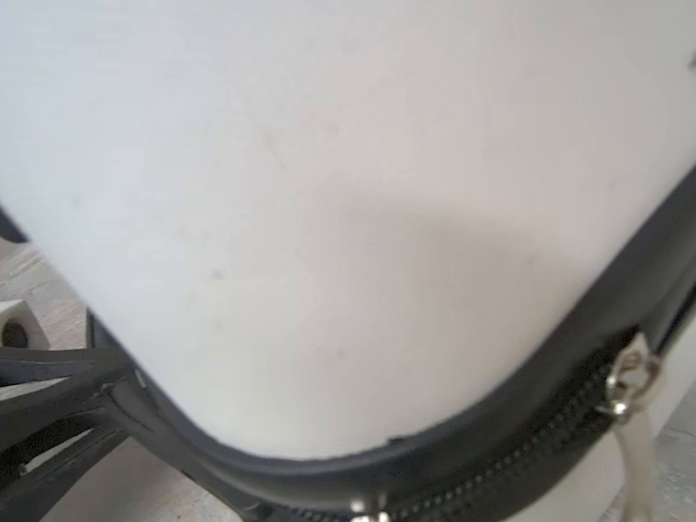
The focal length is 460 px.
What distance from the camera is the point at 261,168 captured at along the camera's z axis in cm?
4.7

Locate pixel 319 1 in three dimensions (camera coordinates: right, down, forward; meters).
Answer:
(-0.002, -0.021, 0.043)

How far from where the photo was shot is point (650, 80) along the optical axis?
51mm

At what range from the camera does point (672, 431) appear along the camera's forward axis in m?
0.16

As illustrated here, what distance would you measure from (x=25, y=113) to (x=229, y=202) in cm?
2.1

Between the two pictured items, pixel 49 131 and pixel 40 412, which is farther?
pixel 40 412

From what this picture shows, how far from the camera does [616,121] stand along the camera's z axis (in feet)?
0.17

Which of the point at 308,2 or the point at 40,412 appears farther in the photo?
the point at 40,412

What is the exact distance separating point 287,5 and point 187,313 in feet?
0.12

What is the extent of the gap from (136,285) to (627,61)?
62mm

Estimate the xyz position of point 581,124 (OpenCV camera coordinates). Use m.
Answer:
(0.026, -0.014, 0.049)

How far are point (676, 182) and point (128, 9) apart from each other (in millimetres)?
64

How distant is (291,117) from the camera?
45 millimetres

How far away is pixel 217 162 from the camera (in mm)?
50

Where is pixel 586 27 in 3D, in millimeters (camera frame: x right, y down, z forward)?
(25, -22, 47)

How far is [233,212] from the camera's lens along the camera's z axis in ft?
0.17

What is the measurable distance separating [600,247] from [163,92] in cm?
5.2

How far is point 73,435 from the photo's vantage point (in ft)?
0.68

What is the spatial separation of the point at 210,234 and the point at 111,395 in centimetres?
17.5

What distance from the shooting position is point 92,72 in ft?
0.16
